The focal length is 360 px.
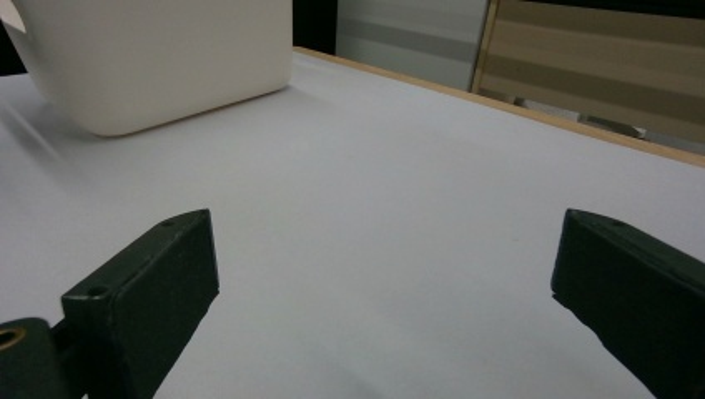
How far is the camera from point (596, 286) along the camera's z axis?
0.081 m

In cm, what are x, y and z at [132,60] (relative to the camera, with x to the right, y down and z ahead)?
(-18.6, -11.7, 30.4)

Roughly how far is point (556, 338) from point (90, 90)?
373mm

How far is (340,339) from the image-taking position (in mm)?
170

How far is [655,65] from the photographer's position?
109.2cm

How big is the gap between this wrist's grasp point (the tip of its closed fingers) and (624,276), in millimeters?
62

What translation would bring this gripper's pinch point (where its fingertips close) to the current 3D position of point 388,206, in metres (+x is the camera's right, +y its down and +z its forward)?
(0.017, -0.001, 0.147)

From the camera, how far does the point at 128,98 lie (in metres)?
0.316

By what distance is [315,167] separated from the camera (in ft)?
0.995

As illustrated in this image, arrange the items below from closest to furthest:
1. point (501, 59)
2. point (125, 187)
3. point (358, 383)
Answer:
point (358, 383), point (125, 187), point (501, 59)

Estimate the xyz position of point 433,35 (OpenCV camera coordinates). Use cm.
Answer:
(33.4, -67.2, 148.2)

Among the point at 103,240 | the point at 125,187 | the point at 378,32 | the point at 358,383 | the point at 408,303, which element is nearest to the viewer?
the point at 358,383

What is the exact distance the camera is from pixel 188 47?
336 millimetres

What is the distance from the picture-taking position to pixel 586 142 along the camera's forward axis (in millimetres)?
365

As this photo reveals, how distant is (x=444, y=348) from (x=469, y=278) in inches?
2.00

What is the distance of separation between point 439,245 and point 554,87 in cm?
134.6

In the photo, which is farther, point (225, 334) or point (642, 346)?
point (225, 334)

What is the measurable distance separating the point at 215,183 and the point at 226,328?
0.136m

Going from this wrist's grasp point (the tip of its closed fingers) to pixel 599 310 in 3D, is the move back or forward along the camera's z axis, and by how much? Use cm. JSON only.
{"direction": "back", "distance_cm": 3.2}

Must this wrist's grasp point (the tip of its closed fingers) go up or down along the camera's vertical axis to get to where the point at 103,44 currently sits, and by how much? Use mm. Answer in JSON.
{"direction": "up", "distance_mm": 129}

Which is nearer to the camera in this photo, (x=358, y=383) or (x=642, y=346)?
(x=642, y=346)

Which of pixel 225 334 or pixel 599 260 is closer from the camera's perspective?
pixel 599 260

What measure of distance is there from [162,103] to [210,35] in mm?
80

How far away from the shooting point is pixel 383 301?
18.9 centimetres

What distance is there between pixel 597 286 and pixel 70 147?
0.388 metres

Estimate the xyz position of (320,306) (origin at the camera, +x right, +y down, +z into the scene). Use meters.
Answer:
(-0.016, 0.055, 0.185)

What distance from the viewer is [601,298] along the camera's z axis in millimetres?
80
